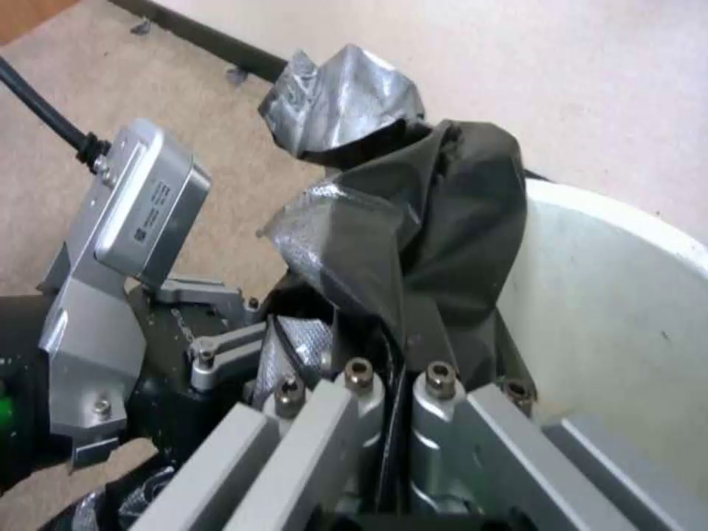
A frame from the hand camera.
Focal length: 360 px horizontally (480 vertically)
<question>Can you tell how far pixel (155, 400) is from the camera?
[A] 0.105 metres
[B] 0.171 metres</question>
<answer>B</answer>
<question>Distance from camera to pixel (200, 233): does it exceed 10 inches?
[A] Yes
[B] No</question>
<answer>A</answer>
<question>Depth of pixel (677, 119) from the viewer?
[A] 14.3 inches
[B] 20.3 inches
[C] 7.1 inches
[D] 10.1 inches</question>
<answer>A</answer>
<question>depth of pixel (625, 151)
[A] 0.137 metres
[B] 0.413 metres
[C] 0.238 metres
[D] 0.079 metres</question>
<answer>B</answer>
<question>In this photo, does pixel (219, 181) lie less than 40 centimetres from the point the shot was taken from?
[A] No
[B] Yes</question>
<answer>A</answer>
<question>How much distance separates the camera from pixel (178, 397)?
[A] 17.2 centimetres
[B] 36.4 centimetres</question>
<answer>A</answer>
